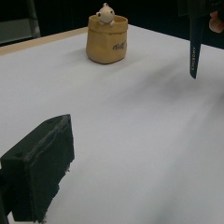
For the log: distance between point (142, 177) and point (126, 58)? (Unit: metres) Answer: 0.296 m
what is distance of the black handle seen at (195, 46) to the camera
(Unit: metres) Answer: 0.241 m
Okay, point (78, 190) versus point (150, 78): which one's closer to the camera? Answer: Point (78, 190)
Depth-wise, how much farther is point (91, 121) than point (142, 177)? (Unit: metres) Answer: 0.068 m
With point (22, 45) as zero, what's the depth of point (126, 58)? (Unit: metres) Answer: -0.099 m
